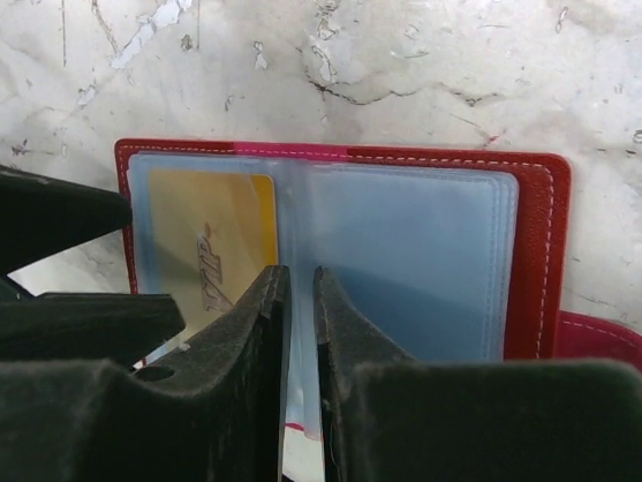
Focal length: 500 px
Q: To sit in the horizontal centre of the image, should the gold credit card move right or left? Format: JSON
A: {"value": "right"}
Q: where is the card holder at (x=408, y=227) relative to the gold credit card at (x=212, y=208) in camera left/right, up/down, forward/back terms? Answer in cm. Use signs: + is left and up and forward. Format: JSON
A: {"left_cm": -6.2, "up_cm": -0.6, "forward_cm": -3.3}
